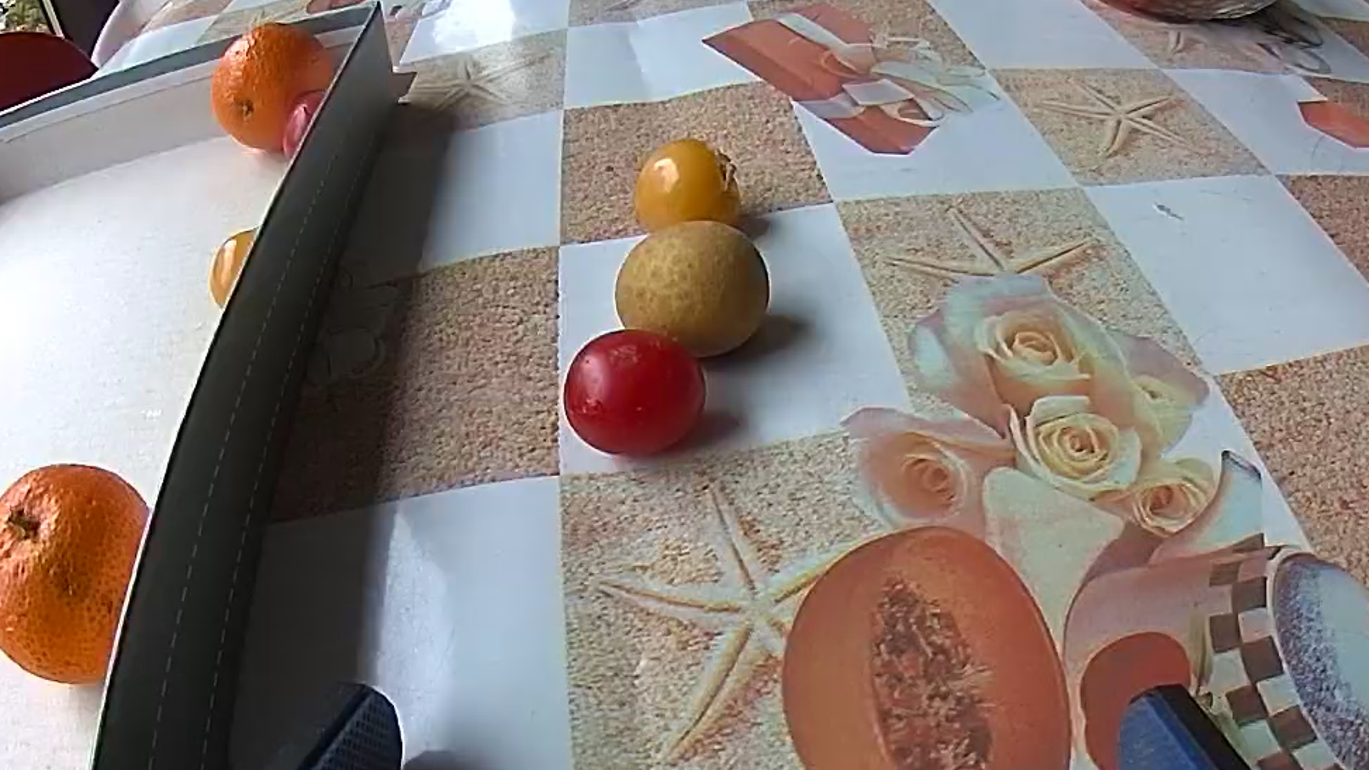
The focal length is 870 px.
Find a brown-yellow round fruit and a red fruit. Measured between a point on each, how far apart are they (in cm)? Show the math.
Brown-yellow round fruit: pixel (697, 285), depth ≈ 14.8 cm
Red fruit: pixel (635, 386), depth ≈ 13.6 cm
Difference across the image ≈ 2.0 cm
Depth difference = 14.8 - 13.6 = 1.2 cm
Straight-line distance = √(difference across the image² + depth difference²) = √(2.0² + 1.2²) = 2.3 cm
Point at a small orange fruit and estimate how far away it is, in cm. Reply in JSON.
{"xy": [275, 62], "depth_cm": 20.2}
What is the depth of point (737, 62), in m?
0.243
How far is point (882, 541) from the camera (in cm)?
13.4
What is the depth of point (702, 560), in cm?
13.4
